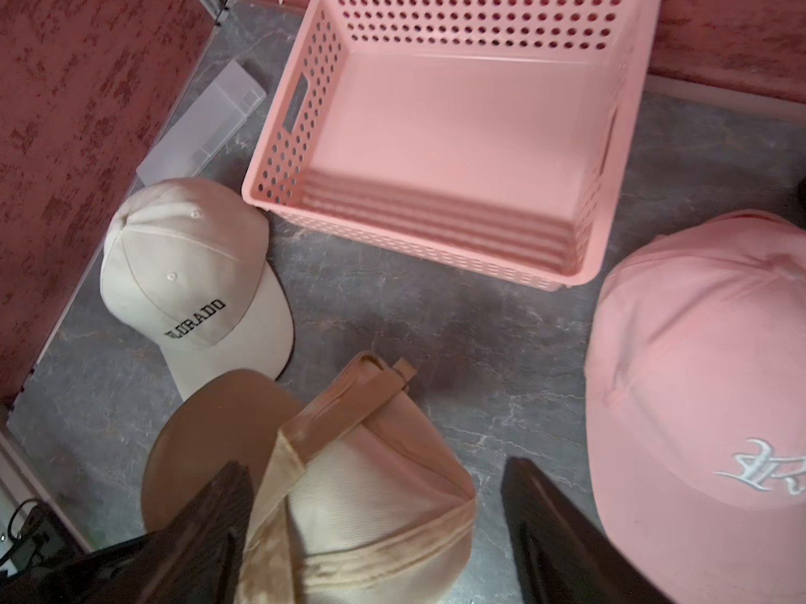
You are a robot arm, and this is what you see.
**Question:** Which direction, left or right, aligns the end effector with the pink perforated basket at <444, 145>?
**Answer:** Right, I think.

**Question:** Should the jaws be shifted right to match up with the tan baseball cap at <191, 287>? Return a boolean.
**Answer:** false

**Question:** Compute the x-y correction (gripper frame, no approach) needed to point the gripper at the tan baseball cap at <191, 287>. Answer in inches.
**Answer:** Move the gripper 7.5 in left and 3.4 in down.

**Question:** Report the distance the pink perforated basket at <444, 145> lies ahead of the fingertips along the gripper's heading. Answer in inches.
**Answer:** Close to 14.4 in.

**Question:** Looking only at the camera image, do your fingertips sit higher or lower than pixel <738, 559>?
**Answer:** In the camera image, the fingertips appear higher than pixel <738, 559>.

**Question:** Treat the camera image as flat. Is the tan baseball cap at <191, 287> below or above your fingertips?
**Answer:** In the camera image, the tan baseball cap at <191, 287> is above the fingertips.

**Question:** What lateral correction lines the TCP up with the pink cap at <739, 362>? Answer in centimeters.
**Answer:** Should be 22.0 cm right.

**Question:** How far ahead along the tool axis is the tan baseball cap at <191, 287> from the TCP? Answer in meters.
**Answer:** About 0.264 m along the axis.

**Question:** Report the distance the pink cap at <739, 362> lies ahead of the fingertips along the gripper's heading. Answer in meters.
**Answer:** 0.111 m from the fingertips.

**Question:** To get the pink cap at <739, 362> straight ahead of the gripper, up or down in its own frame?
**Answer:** To aim directly at the pink cap at <739, 362>, the end effector must shift, in its own frame, down.

